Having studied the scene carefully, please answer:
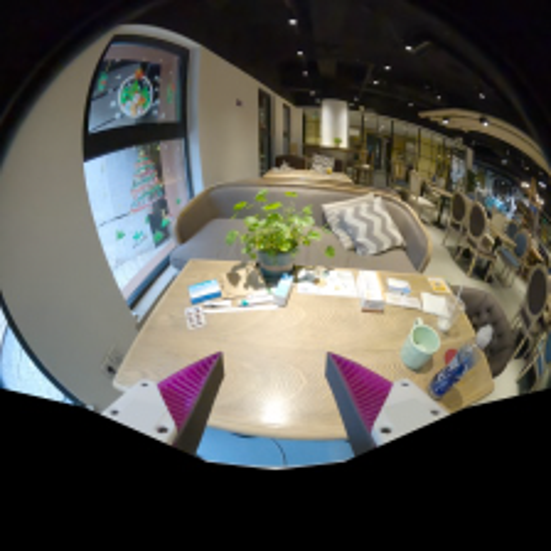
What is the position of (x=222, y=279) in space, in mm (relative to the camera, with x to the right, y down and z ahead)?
(-205, 18, 795)

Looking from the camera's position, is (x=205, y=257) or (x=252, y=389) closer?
(x=252, y=389)

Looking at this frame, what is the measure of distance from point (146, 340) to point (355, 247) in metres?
1.349

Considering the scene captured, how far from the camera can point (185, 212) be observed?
4.717 feet

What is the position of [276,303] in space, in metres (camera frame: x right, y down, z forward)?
(0.000, 0.095, 0.693)

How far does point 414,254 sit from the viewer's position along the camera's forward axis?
1.290m

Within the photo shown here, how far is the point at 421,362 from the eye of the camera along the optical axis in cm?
43.9

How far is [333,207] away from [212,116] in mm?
1571

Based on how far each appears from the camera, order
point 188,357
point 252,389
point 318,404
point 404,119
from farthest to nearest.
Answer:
point 404,119 > point 188,357 > point 252,389 > point 318,404

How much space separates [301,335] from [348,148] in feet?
15.782

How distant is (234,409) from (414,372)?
477 mm

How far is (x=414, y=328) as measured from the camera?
0.487m

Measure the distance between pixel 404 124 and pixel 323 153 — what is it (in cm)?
325.4

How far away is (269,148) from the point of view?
161.57 inches

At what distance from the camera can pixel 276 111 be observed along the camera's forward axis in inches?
148.19

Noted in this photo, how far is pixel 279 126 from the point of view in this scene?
412.7 centimetres

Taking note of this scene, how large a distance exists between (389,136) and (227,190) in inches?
224.34

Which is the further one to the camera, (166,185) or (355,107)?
(355,107)

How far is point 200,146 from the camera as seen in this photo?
1629mm

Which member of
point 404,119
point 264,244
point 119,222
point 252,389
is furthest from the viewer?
point 404,119

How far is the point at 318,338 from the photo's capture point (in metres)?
0.580

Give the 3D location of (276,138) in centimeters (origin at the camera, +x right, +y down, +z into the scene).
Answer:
(-0.3, -306.8, 418.0)

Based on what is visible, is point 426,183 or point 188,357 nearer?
point 188,357
